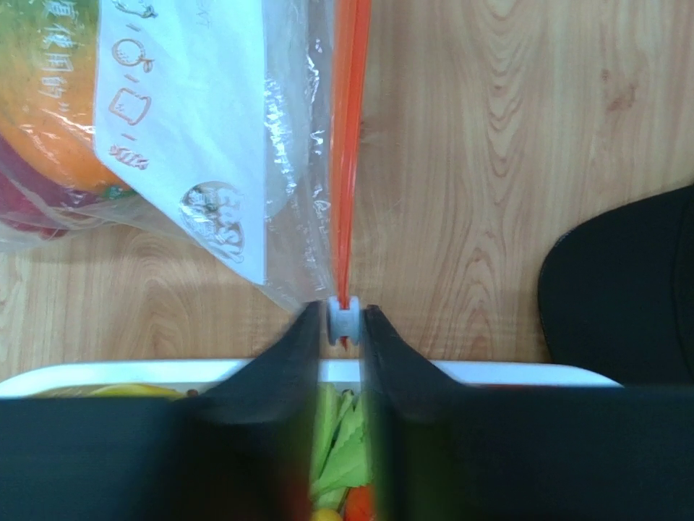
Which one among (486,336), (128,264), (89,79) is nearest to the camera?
(89,79)

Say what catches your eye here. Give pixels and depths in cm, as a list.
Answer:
- black cap [679,294]: 27.2 cm
- white label [180,131]: 14.7 cm

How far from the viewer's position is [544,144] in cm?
30.1

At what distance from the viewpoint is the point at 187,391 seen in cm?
20.7

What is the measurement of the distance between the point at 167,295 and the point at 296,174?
6.68 inches

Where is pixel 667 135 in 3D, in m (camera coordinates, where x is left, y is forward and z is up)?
(-0.213, 0.309, 0.083)

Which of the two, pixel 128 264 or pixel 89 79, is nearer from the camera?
pixel 89 79

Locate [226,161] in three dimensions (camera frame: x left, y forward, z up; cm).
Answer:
(3.9, 15.0, 3.2)

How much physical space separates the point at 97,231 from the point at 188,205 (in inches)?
6.30

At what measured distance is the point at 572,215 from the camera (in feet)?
1.000

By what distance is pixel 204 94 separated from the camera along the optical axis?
14.7cm

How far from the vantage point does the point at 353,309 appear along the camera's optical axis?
13.9cm

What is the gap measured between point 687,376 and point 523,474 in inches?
12.45

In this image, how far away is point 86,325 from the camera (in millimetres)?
279

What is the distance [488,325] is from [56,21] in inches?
10.60

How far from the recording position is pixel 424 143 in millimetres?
294

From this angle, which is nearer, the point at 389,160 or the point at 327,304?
the point at 327,304

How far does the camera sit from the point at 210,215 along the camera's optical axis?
152mm
